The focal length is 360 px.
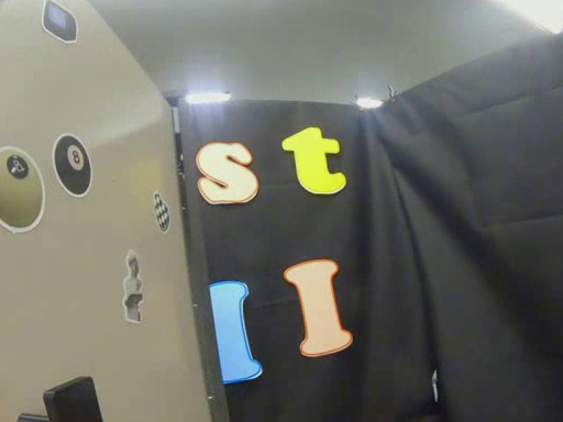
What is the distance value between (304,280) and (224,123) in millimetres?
622

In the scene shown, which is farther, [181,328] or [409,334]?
[409,334]

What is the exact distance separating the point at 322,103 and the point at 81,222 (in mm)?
1229

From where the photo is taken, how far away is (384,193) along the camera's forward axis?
1.17 metres

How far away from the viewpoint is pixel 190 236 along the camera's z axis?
43.0 centimetres

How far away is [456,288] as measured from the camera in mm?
919

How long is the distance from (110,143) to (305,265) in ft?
2.69

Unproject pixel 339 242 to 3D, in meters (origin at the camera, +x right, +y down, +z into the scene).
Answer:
(0.181, 0.106, 1.085)

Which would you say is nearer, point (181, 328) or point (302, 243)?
point (181, 328)

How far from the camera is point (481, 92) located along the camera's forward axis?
913 mm

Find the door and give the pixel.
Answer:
(48, 326)

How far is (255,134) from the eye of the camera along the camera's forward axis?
114.7 cm

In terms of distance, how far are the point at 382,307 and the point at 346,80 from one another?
97.7cm

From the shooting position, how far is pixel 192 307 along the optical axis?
1.340 feet

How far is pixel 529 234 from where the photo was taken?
2.504ft

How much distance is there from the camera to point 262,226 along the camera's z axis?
102.6cm

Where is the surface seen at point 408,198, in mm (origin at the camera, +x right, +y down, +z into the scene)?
(420, -64, 1124)

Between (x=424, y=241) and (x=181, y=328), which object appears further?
(x=424, y=241)
